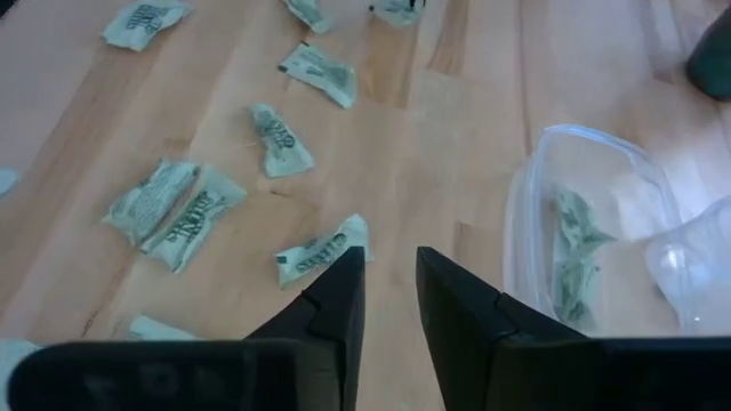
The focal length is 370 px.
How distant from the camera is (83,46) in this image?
9.53 inches

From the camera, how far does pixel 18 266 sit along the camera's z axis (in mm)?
183

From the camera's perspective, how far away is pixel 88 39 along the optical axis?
9.65 inches

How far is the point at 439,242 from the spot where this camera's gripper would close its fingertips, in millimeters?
136

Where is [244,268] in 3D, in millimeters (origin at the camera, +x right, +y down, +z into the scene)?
(-66, 36, 207)

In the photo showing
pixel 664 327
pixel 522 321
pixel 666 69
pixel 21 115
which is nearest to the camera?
pixel 522 321

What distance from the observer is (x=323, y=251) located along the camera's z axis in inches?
8.18

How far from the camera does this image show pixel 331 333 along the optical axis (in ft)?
0.20

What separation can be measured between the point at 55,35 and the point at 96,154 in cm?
9.7

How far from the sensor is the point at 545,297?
0.24m

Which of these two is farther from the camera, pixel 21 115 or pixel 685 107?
pixel 685 107

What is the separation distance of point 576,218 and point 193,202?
0.812 ft

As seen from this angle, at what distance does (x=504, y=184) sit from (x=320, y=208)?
0.443 ft

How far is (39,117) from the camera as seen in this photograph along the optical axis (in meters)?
0.22

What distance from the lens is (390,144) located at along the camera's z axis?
0.26 metres

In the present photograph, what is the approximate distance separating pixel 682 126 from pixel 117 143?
0.46 m

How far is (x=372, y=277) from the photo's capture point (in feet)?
0.72

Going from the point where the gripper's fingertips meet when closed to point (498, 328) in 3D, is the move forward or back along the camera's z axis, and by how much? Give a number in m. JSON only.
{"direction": "back", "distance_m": 0.046}

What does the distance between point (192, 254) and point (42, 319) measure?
7.1 cm

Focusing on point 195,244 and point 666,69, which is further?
point 666,69

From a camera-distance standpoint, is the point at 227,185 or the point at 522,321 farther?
the point at 227,185

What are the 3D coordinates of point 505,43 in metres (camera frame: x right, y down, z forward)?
(0.128, -0.145, 0.337)

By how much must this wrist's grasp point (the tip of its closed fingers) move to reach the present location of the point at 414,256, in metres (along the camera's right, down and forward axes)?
(0.020, 0.014, 0.123)

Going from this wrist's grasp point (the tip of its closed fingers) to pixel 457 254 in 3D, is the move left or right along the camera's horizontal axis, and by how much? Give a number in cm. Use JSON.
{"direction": "right", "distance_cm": 4.9}

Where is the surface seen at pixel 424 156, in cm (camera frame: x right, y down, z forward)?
(4.3, -3.3, 26.5)

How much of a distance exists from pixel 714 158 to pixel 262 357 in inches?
17.50

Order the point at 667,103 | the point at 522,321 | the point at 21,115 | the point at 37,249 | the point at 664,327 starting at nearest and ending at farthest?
1. the point at 522,321
2. the point at 37,249
3. the point at 21,115
4. the point at 664,327
5. the point at 667,103
